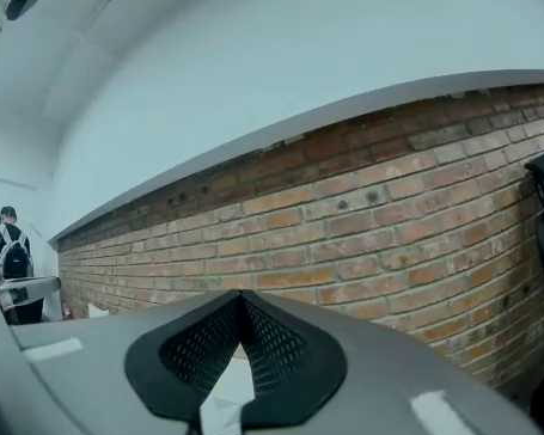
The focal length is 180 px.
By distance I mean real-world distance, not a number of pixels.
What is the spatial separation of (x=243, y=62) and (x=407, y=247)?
740 millimetres

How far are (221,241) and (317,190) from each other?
0.35m

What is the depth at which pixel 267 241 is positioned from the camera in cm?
54.6

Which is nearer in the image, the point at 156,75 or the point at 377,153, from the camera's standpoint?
the point at 377,153

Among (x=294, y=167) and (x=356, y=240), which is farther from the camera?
(x=294, y=167)

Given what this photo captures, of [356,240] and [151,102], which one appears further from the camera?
[151,102]

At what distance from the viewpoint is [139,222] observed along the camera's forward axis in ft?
2.46

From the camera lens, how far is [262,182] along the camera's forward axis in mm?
569

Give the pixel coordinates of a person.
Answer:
(10, 255)

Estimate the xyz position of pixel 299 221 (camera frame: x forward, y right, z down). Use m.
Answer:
(0.524, 0.080, 0.012)

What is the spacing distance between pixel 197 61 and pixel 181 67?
0.339ft

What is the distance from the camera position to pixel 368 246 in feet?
1.51

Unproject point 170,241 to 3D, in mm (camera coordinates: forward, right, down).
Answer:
(667, -416, 108)

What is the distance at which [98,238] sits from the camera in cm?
89.3

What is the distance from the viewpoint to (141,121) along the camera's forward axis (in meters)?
0.62

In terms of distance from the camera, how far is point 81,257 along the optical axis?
98.8 cm

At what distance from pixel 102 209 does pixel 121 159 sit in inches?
12.98

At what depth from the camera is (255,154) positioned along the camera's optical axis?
0.58 meters
